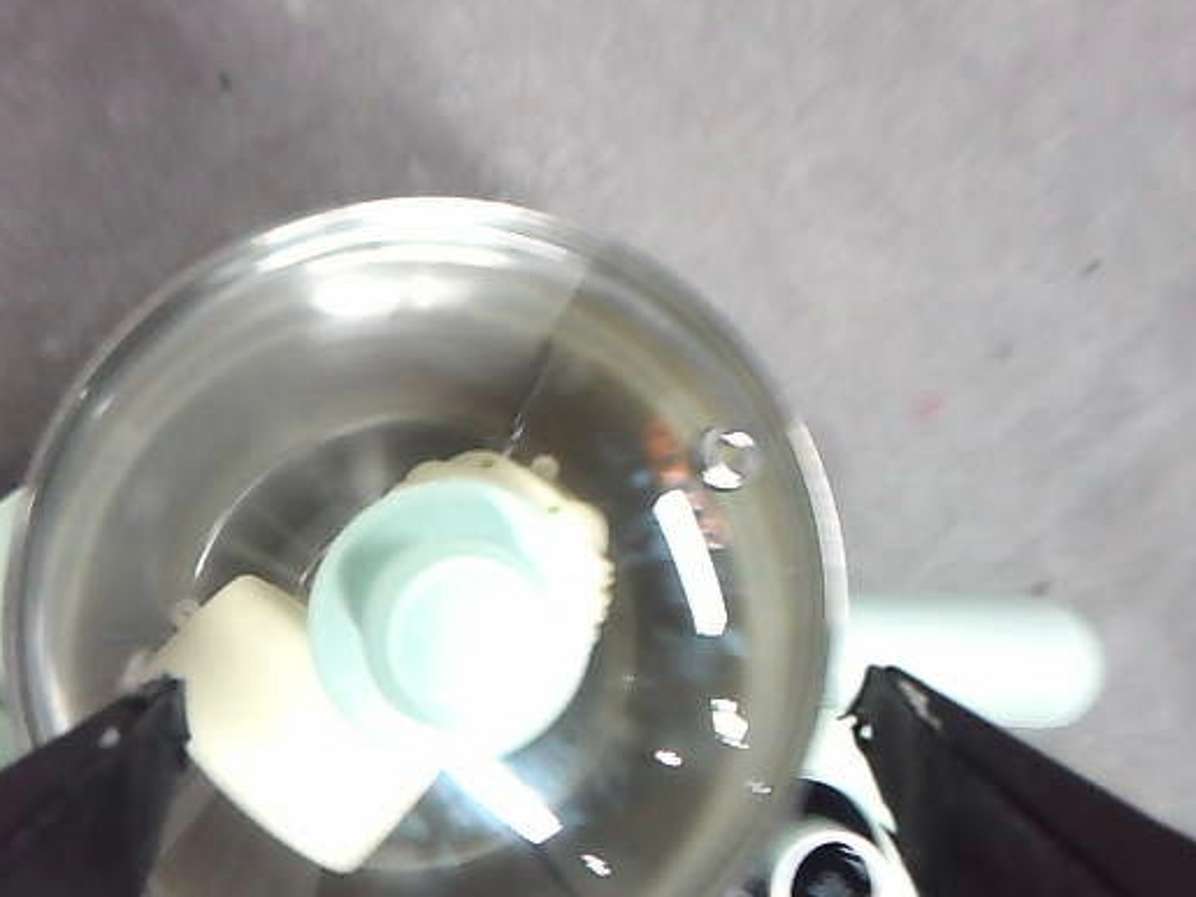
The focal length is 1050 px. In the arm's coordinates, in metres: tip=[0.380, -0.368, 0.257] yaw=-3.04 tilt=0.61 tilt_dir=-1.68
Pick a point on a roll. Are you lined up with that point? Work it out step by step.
Roll: at (268, 721)
Going straight down, the gripper lands at: (497, 704)
Offset right in the picture ≈ -0.040 m
Offset up in the picture ≈ -0.003 m
Picture right, in the arm's axes = (cos(yaw), sin(yaw)) = (cos(-3.04), sin(-3.04)) = (-0.995, -0.101)
Picture up, in the arm's axes = (-sin(yaw), cos(yaw)) = (0.101, -0.995)
Move = offset right × picture right + offset up × picture up = -0.040 × (-0.995, -0.101) + (-0.003) × (0.101, -0.995) = (0.039, 0.007) m
Target = tip + move = (0.380, -0.368) + (0.039, 0.007) = (0.419, -0.361) m
Length of the move = √(0.039² + 0.007²) = 0.040 m
Lined up (within 0.02 m)? 0.040 ≥ 0.02, so no
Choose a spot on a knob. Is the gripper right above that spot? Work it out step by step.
Knob: at (465, 614)
Going straight down, the gripper lands at: (497, 704)
Offset right in the picture ≈ -0.005 m
Offset up in the picture ≈ 0.014 m
Picture right, in the arm's axes = (cos(yaw), sin(yaw)) = (cos(-3.04), sin(-3.04)) = (-0.995, -0.101)
Picture up, in the arm's axes = (-sin(yaw), cos(yaw)) = (0.101, -0.995)
Move = offset right × picture right + offset up × picture up = -0.005 × (-0.995, -0.101) + 0.014 × (0.101, -0.995) = (0.006, -0.013) m
Target = tip + move = (0.380, -0.368) + (0.006, -0.013) = (0.386, -0.381) m
Length of the move = √(0.006² + (-0.013)²) = 0.014 m
Lined up (within 0.02 m)? 0.014 < 0.02, so yes
